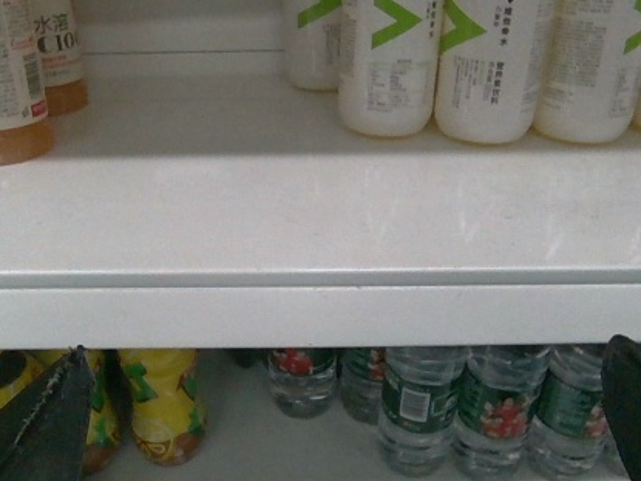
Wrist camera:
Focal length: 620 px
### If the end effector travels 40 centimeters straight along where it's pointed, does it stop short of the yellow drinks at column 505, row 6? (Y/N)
N

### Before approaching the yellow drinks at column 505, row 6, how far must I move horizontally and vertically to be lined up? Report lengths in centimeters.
right: 12.3, up: 0.3

